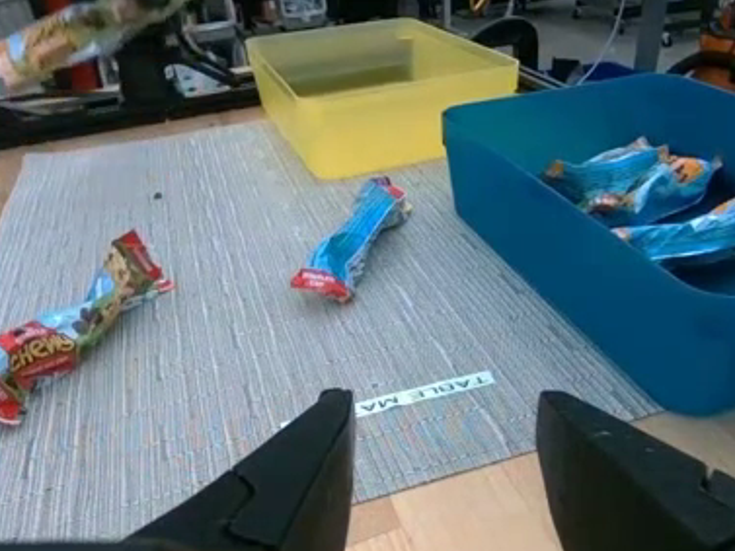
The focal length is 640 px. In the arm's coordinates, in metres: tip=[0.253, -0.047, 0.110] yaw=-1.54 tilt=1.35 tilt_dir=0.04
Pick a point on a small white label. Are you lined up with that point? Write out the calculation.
Small white label: at (476, 380)
Where the gripper would land, going straight down: below the image
Error right in the image ~ 0.023 m
Error up in the image ~ 0.147 m
Image right, in the arm's axes = (cos(yaw), sin(yaw)) = (cos(-1.54), sin(-1.54)) = (0.031, -1.000)
Image up, in the arm's axes = (-sin(yaw), cos(yaw)) = (1.000, 0.031)
Move = error right * image right + error up * image up = 0.023 * (0.031, -1.000) + 0.147 * (1.000, 0.031) = (0.148, -0.018) m
Target = tip + move = (0.253, -0.047) + (0.148, -0.018) = (0.401, -0.065) m
Length of the move = sqrt(0.148**2 + (-0.018)**2) = 0.149 m
Lined up (within 0.02 m)? 0.149 >= 0.02, so no
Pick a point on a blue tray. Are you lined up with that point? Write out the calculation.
Blue tray: at (732, 331)
Where the gripper would land, going straight down: below the image
Error right in the image ~ 0.112 m
Error up in the image ~ 0.110 m
Image right, in the arm's axes = (cos(yaw), sin(yaw)) = (cos(-1.54), sin(-1.54)) = (0.031, -1.000)
Image up, in the arm's axes = (-sin(yaw), cos(yaw)) = (1.000, 0.031)
Move = error right * image right + error up * image up = 0.112 * (0.031, -1.000) + 0.110 * (1.000, 0.031) = (0.113, -0.109) m
Target = tip + move = (0.253, -0.047) + (0.113, -0.109) = (0.366, -0.156) m
Length of the move = sqrt(0.113**2 + (-0.109)**2) = 0.157 m
Lined up (within 0.02 m)? 0.157 >= 0.02, so no
